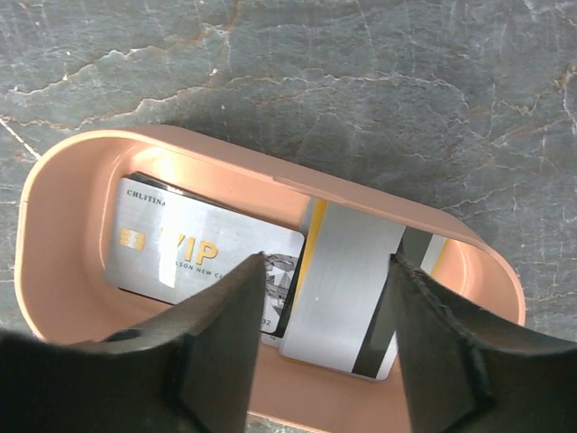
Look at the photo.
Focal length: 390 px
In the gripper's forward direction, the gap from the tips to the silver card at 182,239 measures 2.1 cm.
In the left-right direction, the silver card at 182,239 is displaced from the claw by 6.5 cm to the left.
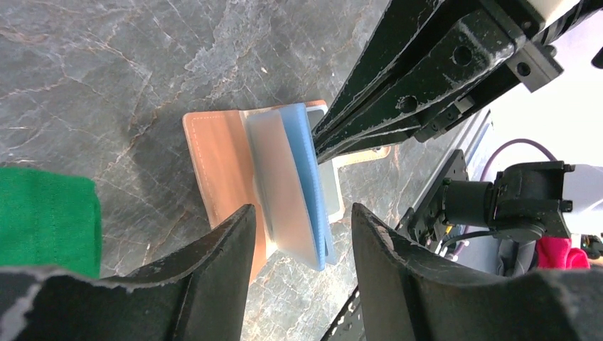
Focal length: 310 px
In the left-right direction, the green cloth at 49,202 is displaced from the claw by 10.9 cm to the left.
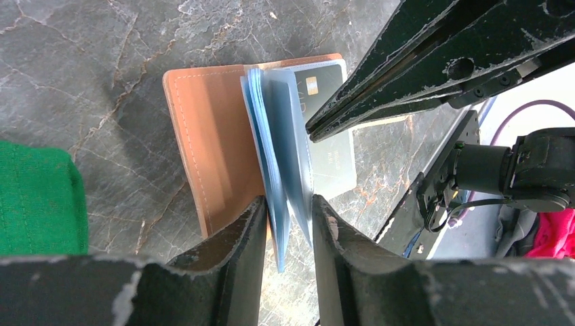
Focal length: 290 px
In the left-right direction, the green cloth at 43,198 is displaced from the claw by 8.9 cm to the left.
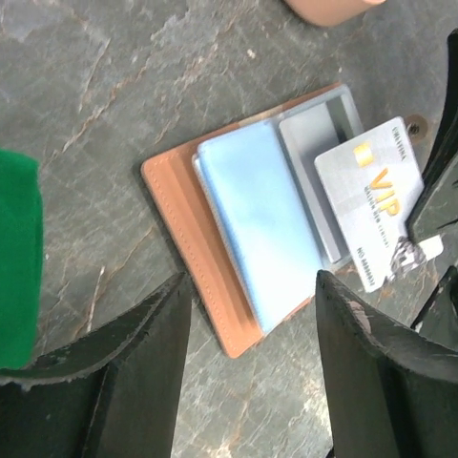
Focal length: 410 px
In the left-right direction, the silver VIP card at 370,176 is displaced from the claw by 6.3 cm to the right.
